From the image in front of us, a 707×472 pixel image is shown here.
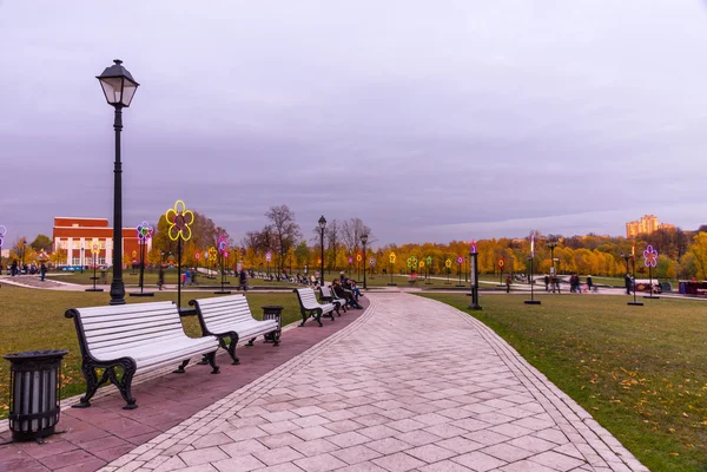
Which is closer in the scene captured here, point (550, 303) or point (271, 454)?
point (271, 454)

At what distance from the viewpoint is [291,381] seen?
6.15 m

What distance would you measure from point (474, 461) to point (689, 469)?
5.14 ft

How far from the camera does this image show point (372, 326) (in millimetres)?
12445

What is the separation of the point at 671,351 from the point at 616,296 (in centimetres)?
2411

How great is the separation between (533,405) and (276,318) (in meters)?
5.70

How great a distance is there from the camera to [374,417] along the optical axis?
4668 millimetres

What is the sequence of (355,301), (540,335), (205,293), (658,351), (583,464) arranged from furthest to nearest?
(205,293) → (355,301) → (540,335) → (658,351) → (583,464)

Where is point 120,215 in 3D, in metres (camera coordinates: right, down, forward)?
(-3.38, -0.30, 6.93)

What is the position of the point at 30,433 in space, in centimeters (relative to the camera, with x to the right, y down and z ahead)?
(-268, 163, 394)

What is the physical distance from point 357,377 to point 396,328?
5.62m

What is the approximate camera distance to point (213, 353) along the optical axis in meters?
6.65

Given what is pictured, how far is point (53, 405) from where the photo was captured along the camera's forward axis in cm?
406

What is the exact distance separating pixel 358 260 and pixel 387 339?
178 ft

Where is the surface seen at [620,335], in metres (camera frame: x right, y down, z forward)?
(6.29, 2.35, 11.24)

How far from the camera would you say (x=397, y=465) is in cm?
349

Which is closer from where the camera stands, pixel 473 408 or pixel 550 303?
pixel 473 408

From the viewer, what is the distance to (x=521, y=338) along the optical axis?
34.2 feet

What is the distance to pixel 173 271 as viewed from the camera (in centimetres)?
6888

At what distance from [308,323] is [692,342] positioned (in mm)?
8981

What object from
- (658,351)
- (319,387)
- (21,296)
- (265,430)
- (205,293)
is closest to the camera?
(265,430)

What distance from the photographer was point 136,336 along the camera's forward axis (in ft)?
18.7

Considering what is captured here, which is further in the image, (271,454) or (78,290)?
(78,290)
